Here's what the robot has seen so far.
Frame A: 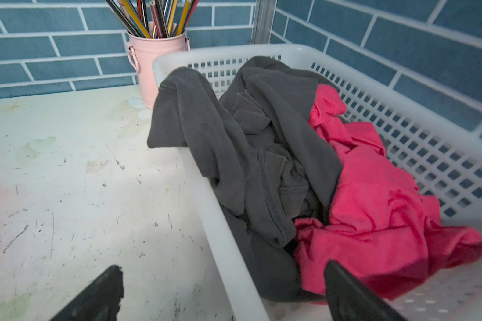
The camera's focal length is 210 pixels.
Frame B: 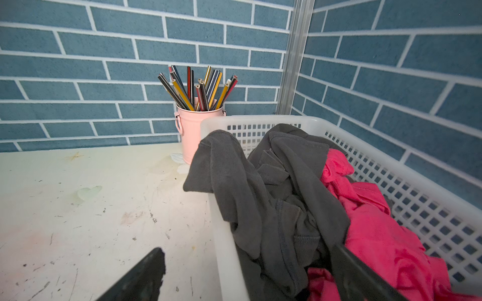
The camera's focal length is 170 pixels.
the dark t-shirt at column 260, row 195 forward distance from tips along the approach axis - 2.6 in
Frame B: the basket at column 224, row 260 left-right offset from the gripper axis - 0.5 in left
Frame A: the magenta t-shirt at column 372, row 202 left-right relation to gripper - right
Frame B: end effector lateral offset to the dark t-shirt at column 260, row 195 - 0.7 in right
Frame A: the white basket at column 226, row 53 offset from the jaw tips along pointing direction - 10.8 in
